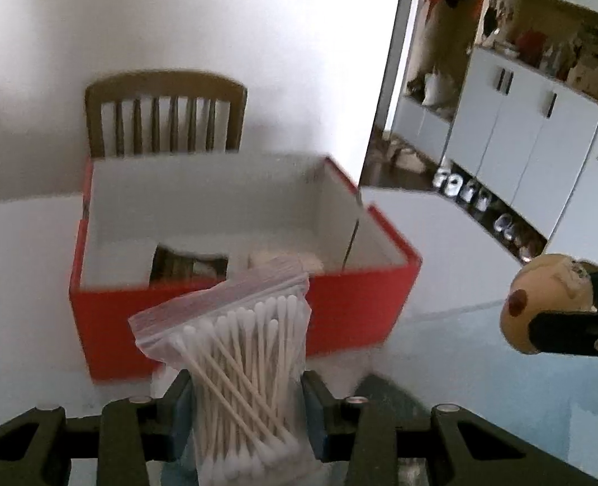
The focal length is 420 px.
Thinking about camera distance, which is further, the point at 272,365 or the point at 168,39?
the point at 168,39

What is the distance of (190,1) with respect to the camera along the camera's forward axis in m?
0.983

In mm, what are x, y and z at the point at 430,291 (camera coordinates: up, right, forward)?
(-57, 163, 498)

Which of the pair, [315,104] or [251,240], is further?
[315,104]

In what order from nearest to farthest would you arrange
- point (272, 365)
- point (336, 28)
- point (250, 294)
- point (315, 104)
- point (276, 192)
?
point (272, 365), point (250, 294), point (276, 192), point (336, 28), point (315, 104)

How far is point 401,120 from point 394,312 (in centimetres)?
295.1

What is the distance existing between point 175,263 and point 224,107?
84.8 centimetres

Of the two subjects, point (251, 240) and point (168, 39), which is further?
point (168, 39)

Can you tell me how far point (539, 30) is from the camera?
6.787 ft

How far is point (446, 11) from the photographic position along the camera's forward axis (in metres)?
2.618

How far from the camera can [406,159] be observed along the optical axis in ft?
9.115

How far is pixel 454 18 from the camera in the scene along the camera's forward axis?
2.576m

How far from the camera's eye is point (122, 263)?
433mm

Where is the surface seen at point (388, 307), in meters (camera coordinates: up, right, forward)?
(-0.057, 0.081, 0.370)

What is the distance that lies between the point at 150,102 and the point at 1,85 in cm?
44.8

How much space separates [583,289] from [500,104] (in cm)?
241.5

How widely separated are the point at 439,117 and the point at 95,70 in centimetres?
230.0

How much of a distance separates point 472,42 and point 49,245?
2.691 metres

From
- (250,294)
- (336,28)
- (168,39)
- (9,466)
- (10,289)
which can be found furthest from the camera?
(336,28)

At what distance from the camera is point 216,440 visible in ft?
0.403

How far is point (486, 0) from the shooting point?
6.790 ft

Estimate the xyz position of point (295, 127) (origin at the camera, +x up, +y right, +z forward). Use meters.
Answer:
(0.379, -0.006, 1.346)

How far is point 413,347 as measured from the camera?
41.5 centimetres
